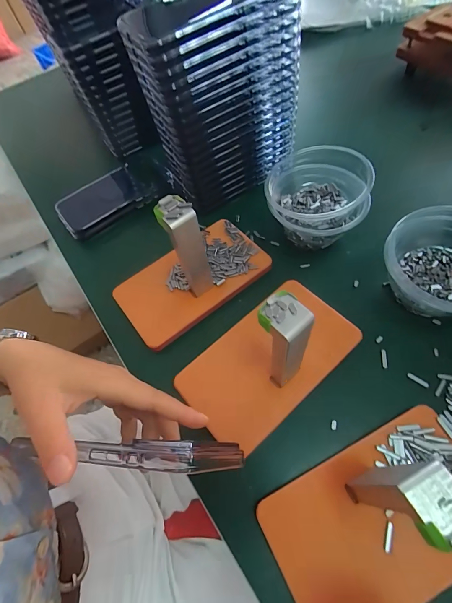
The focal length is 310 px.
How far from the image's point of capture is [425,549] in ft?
0.714

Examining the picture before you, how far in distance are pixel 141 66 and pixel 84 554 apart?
465mm

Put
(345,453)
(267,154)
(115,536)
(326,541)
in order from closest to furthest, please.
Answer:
(326,541) → (345,453) → (115,536) → (267,154)

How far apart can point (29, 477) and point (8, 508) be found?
4.6cm

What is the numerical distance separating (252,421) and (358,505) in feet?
0.335

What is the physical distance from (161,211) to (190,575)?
1.537 ft

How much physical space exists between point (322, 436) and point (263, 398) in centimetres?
6.1

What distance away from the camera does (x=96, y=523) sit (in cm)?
31.8

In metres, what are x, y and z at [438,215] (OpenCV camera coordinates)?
(0.214, -0.086, 0.308)

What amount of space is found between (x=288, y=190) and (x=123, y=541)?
43.7 centimetres

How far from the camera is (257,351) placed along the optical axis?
306 mm

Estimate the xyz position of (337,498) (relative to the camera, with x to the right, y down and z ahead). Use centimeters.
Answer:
(8.8, 15.6, 24.3)

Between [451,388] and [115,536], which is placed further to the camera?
[115,536]

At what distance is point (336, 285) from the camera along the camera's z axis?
35.3 cm

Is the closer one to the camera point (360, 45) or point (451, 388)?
point (451, 388)

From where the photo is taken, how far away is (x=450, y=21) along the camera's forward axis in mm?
461

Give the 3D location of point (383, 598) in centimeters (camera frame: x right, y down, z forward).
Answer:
(10.8, 20.3, 21.0)

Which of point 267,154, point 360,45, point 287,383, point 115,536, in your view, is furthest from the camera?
point 360,45

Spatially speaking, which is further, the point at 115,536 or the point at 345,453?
the point at 115,536

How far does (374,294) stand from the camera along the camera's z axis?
1.121 ft

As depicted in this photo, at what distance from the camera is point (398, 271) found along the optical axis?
310mm

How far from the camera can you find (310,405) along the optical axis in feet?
0.946

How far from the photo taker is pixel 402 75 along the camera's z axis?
0.531 metres
